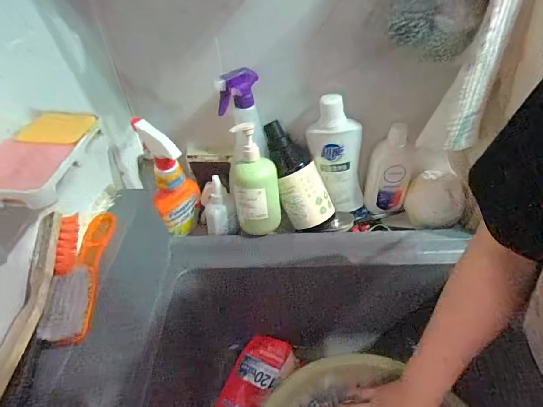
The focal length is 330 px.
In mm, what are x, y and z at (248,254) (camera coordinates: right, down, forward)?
(-40, 89, 585)

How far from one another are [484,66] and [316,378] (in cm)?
50.8

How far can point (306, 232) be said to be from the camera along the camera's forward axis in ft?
1.95

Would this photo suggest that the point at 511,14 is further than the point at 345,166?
No

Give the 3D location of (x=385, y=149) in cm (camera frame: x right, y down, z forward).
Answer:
(20.2, -9.6, 59.2)

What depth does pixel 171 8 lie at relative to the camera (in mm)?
532

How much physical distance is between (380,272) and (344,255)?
0.07 meters

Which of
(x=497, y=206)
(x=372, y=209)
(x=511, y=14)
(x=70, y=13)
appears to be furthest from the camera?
(x=372, y=209)

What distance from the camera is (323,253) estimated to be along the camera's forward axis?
57.2 centimetres

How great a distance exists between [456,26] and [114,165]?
0.54 meters

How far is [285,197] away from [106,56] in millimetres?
378

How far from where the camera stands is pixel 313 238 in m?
0.58

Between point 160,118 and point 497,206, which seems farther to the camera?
point 160,118

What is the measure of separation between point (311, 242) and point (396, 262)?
148 mm

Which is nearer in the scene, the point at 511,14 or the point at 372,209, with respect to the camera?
the point at 511,14

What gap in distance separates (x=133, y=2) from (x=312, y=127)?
1.134 feet

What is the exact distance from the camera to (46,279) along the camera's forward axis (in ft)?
1.14

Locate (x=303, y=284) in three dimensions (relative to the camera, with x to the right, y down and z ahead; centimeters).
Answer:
(5.7, 14.4, 59.0)

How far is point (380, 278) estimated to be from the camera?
1.900 feet

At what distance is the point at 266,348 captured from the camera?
0.64m

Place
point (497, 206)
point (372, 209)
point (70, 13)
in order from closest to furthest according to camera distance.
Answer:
point (497, 206) < point (70, 13) < point (372, 209)

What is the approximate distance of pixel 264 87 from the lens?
0.60 m

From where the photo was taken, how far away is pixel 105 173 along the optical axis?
1.726 ft
